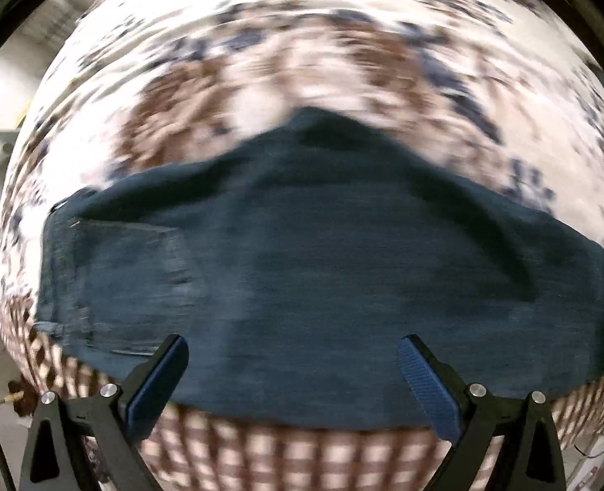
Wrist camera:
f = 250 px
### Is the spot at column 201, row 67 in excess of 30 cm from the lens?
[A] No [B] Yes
A

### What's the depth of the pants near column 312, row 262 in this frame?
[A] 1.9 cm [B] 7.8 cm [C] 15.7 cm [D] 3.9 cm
C

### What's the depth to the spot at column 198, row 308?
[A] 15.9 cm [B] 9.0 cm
A

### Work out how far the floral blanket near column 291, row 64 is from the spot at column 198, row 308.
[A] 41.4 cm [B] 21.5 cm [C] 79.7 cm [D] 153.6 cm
B

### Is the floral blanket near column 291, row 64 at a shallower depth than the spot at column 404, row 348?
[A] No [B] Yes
A

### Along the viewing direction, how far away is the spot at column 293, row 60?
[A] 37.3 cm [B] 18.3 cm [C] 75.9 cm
B

